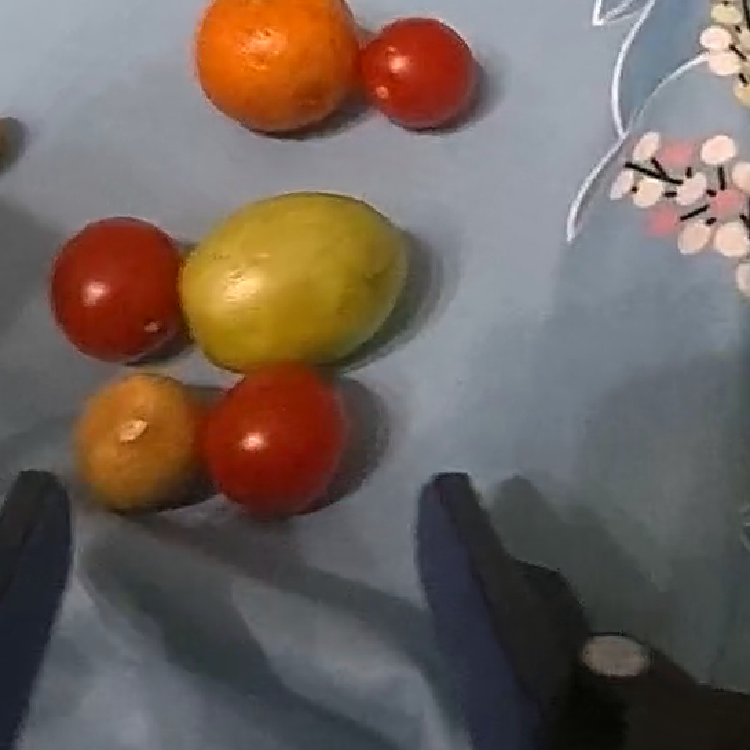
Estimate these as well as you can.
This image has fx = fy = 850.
Which horizontal direction does the mandarin take toward the small brown fruit @ (136,442) in this image, right or left? -> left
To get to the small brown fruit @ (136,442), must the yellow-green fruit @ (295,280) move right or left in the picture? -> left
Considering the gripper fingers open to 6.1 cm, is the small brown fruit @ (136,442) too wide to fit between them? -> no
vertically in the picture, does the mandarin go down or up to reach the yellow-green fruit @ (295,280)? -> down
Which way in the image, up or down, should the robot move the mandarin to put it at the small brown fruit @ (136,442)? -> down
